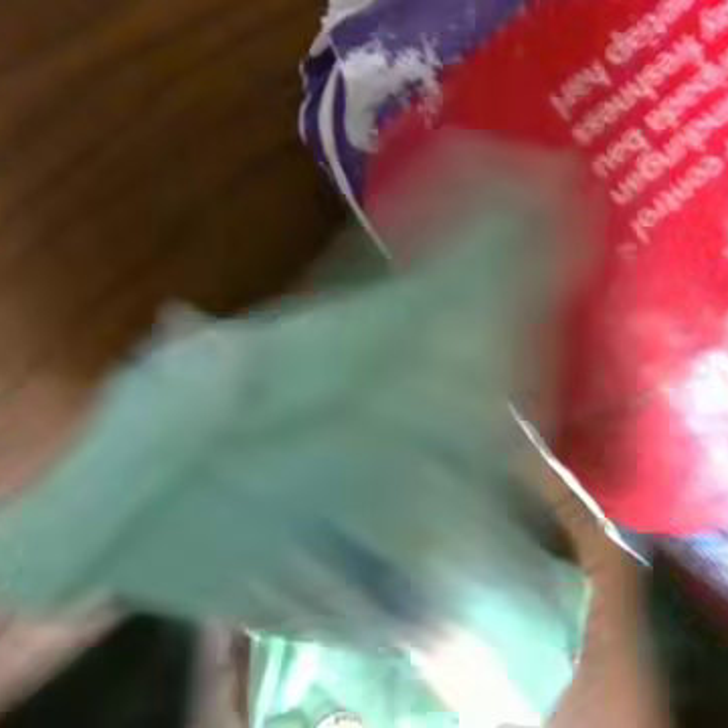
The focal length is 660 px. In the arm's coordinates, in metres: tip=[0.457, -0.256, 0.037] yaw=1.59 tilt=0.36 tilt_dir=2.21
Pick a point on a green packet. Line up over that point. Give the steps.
Green packet: at (310, 466)
Spot straight below the gripper: (397, 592)
Error right in the picture ≈ -0.013 m
Error up in the picture ≈ 0.020 m
Picture right, in the arm's axes = (cos(yaw), sin(yaw)) = (cos(1.59), sin(1.59)) = (-0.019, 1.000)
Picture up, in the arm's axes = (-sin(yaw), cos(yaw)) = (-1.000, -0.019)
Move = error right * picture right + error up * picture up = -0.013 * (-0.019, 1.000) + 0.020 * (-1.000, -0.019) = (-0.020, -0.013) m
Target = tip + move = (0.457, -0.256) + (-0.020, -0.013) = (0.437, -0.269) m
Distance to move = sqrt((-0.020)^2 + (-0.013)^2) = 0.024 m
Lined up before moving (within 0.02 m)? 0.024 >= 0.02, so no
